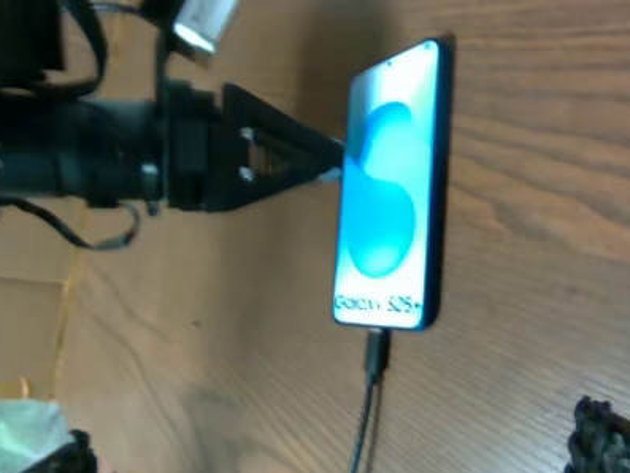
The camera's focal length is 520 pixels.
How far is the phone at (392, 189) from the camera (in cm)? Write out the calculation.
Physical size ≈ 15.5 cm
Opposite edges: (384, 327), (401, 53)
Size in pixels = √((401 − 384)² + (327 − 53)²) = 275 px
Distance = focal length × physical size / size in pixels = 520 × 15.5 / 275 = 29.3 cm
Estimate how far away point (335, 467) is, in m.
0.31
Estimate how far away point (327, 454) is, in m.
0.32
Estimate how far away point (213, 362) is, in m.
0.45
